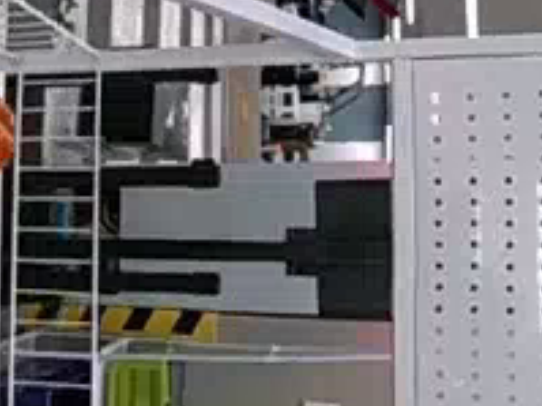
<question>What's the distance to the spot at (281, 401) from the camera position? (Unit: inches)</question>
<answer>83.2 inches</answer>
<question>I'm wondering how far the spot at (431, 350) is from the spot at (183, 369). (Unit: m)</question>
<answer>1.661 metres</answer>
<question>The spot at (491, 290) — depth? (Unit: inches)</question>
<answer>18.2 inches</answer>
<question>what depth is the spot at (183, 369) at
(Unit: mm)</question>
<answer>2007 millimetres</answer>
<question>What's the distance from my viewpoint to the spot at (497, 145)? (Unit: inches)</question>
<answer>18.2 inches</answer>
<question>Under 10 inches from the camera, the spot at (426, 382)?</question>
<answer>no</answer>
